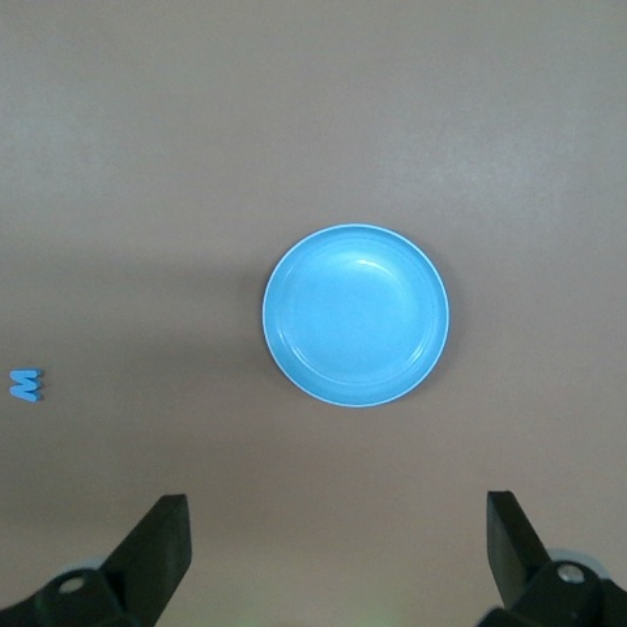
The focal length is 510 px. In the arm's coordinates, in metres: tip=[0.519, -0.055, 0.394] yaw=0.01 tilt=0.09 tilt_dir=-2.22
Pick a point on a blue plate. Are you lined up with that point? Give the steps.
Blue plate: at (357, 299)
Where the gripper would land: (378, 303)
Offset right in the image ≈ -0.023 m
Offset up in the image ≈ 0.004 m
Image right, in the arm's axes = (cos(yaw), sin(yaw)) = (cos(0.01), sin(0.01)) = (1.000, 0.010)
Image up, in the arm's axes = (-sin(yaw), cos(yaw)) = (-0.010, 1.000)
Move = offset right × image right + offset up × image up = -0.023 × (1.000, 0.010) + 0.004 × (-0.010, 1.000) = (-0.023, 0.004) m
Target = tip + move = (0.519, -0.055) + (-0.023, 0.004) = (0.496, -0.051) m
Distance to move = √((-0.023)² + 0.004²) = 0.023 m
Lined up (within 0.02 m)? 0.023 ≥ 0.02, so no
